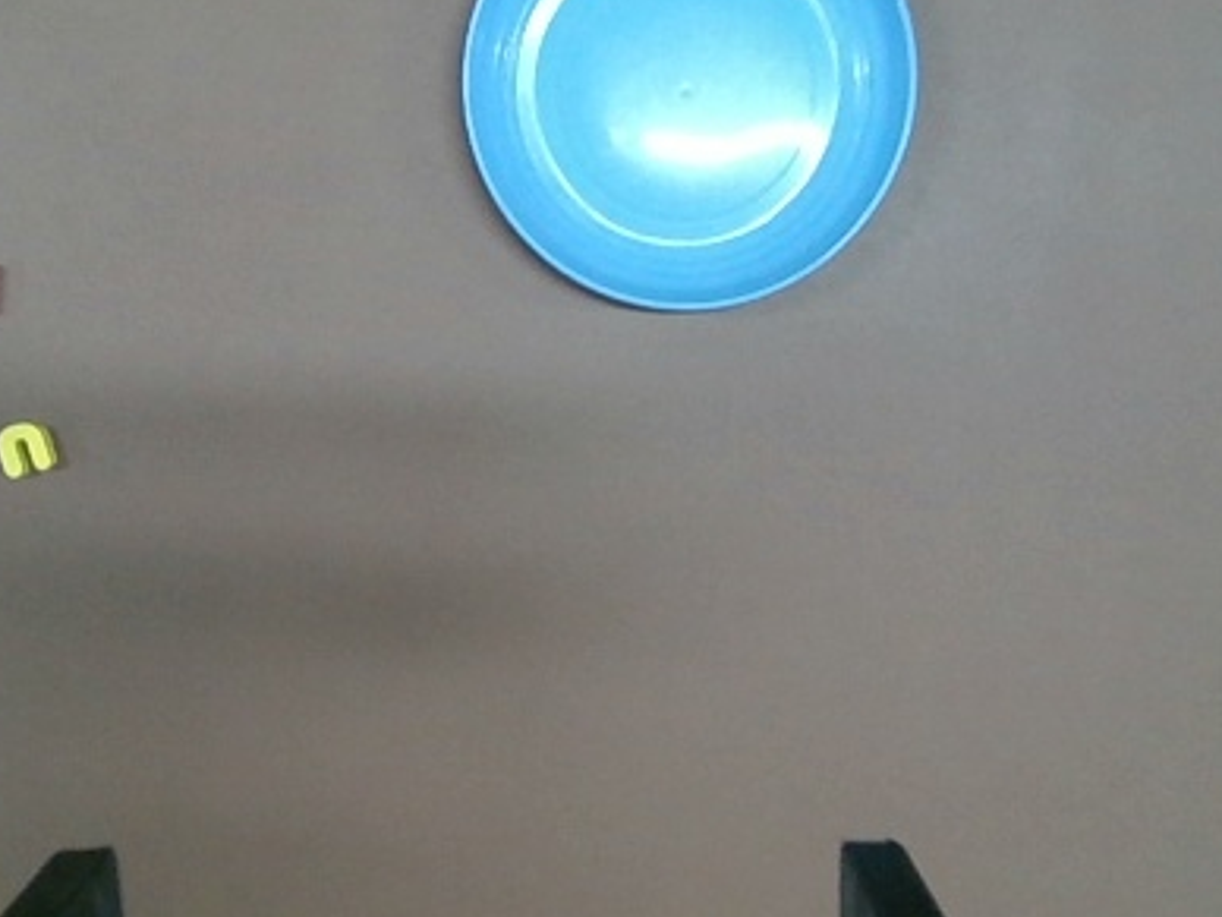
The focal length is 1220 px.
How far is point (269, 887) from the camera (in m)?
0.601
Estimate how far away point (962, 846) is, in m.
0.589
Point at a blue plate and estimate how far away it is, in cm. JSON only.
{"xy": [688, 36], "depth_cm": 54.7}
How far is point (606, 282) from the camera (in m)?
0.544
